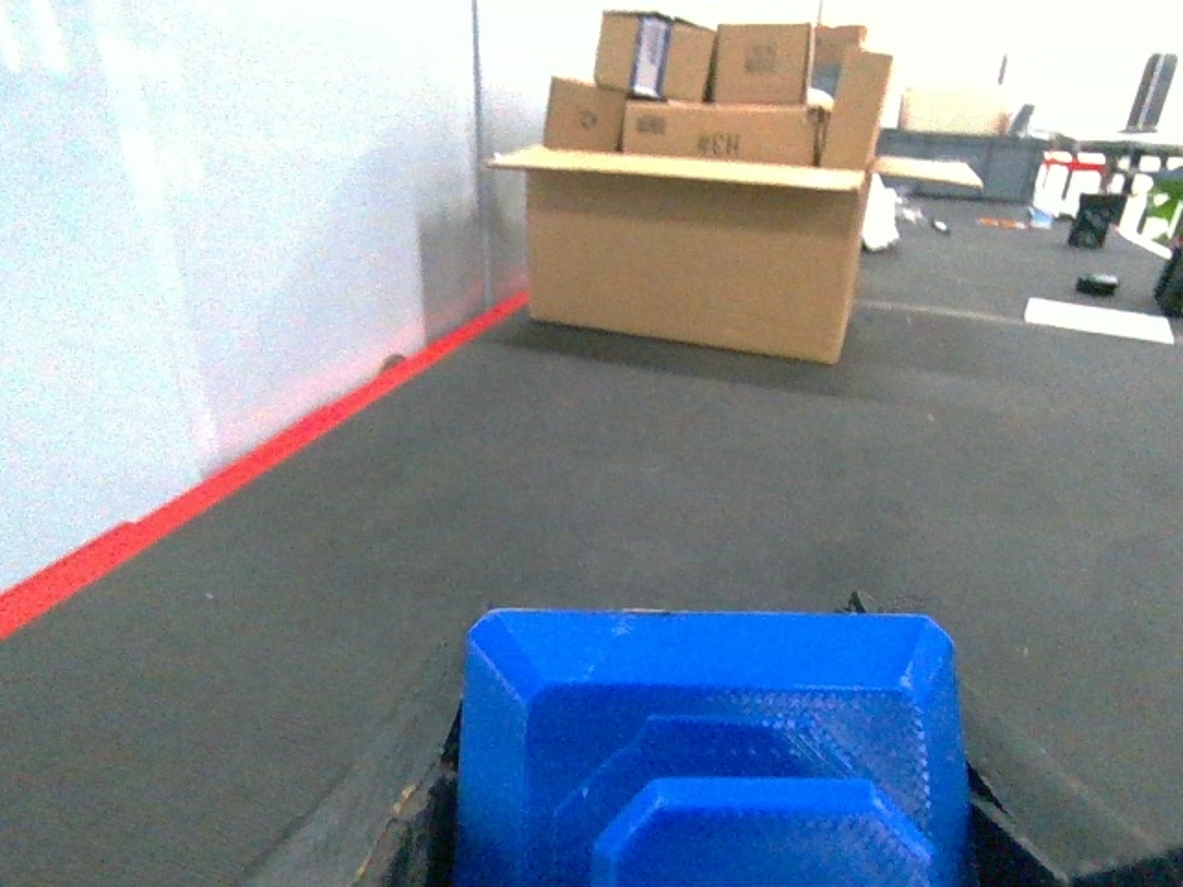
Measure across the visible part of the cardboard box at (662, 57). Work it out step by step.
Real size ≈ 14.8 cm
Endpoints: (599, 47), (711, 65)
Apparent size = √((711 − 599)² + (65 − 47)²) = 113 px
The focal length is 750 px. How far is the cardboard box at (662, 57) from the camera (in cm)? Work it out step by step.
Distance from the camera = focal length × real size ÷ apparent size = 750 × 14.8 ÷ 113 = 98.2 cm
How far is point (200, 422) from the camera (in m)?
0.700
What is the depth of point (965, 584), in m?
0.587
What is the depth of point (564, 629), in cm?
7.2
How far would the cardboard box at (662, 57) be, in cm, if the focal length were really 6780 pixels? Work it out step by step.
Distance from the camera = focal length × real size ÷ apparent size = 6780 × 14.8 ÷ 113 = 888.0 cm
